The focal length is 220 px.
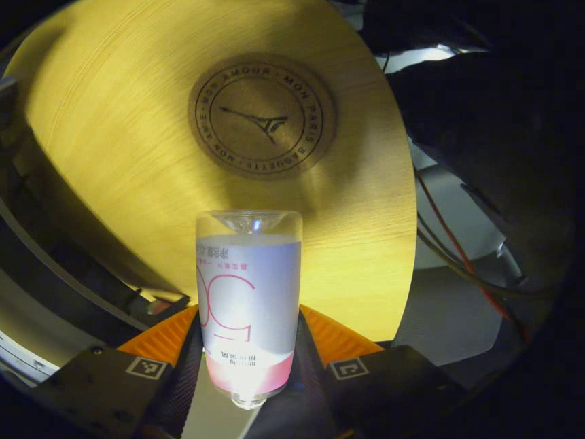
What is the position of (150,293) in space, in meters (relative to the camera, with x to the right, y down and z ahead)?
(-0.355, 0.221, 0.441)

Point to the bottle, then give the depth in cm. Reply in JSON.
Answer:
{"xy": [249, 297], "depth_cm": 9.0}

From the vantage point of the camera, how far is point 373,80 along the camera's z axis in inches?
3.49

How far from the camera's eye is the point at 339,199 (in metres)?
0.153

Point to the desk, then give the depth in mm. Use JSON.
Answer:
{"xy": [121, 141], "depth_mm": 132}

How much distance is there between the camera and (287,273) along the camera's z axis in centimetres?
10.0

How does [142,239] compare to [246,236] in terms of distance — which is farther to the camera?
[142,239]

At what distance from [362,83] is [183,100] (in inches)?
4.31

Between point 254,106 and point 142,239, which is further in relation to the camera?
point 142,239

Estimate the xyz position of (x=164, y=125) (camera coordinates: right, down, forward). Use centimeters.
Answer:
(-8.8, -7.8, 12.2)

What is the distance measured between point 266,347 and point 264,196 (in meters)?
0.117

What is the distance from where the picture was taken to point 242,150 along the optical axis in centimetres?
13.5

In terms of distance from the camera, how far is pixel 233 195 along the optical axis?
0.164 meters

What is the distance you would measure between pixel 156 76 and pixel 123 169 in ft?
0.366

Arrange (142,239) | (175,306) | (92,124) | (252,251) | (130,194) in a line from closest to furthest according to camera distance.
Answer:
1. (252,251)
2. (92,124)
3. (130,194)
4. (142,239)
5. (175,306)

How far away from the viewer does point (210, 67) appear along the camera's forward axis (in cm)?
9.2

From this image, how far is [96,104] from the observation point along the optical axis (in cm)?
10.1

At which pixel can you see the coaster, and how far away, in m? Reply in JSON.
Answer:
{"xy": [261, 115], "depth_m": 0.116}

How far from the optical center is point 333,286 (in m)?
0.243

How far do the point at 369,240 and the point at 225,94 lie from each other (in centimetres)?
16.3
